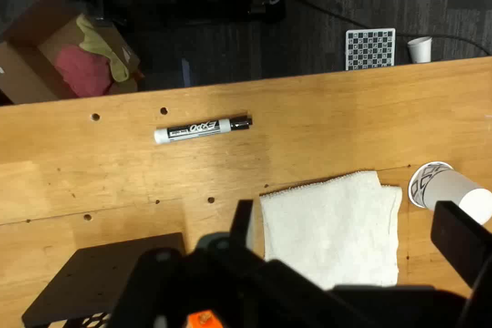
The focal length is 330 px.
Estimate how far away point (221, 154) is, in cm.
44.1
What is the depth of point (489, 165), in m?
0.515
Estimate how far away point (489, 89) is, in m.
0.480
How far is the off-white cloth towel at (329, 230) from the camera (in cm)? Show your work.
True size ≈ 20.2 cm
Opposite edges: (264, 234), (396, 227)
Size in pixels = √((396 − 264)² + (234 − 227)²) = 132 px
Depth = focal length × true size ÷ size in pixels = 330 × 20.2 ÷ 132 = 50.5 cm
